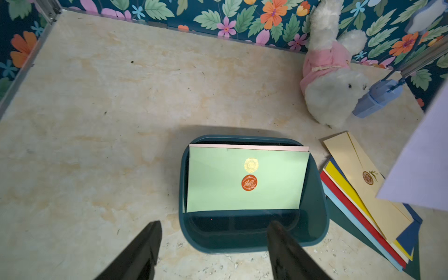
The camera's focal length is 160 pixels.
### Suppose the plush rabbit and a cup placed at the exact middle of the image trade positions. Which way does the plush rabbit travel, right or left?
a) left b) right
a)

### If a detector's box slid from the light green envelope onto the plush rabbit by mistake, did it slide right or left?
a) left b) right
b)

